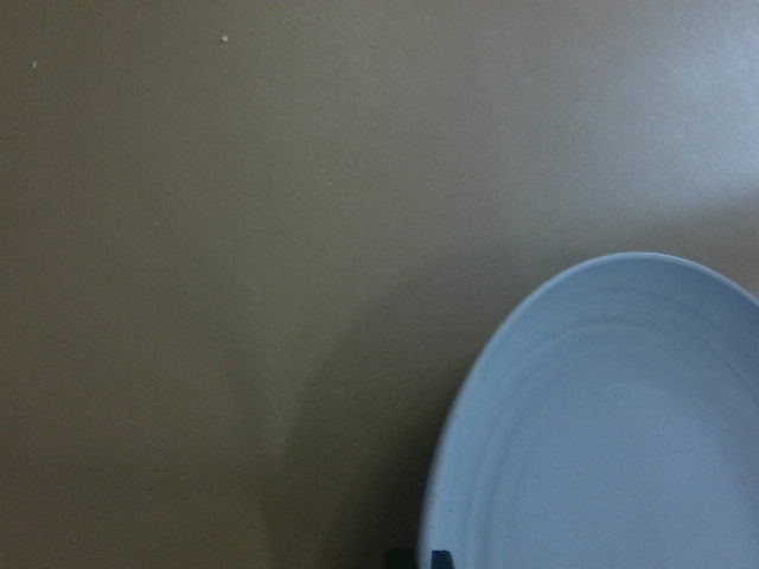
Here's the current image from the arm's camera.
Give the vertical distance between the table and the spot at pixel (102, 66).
0.0 inches.
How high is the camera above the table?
7.4 inches.
